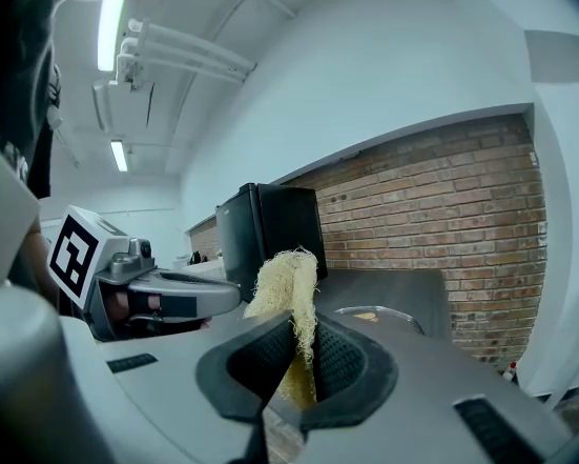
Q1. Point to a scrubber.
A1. column 286, row 284

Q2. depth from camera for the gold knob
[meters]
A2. not found

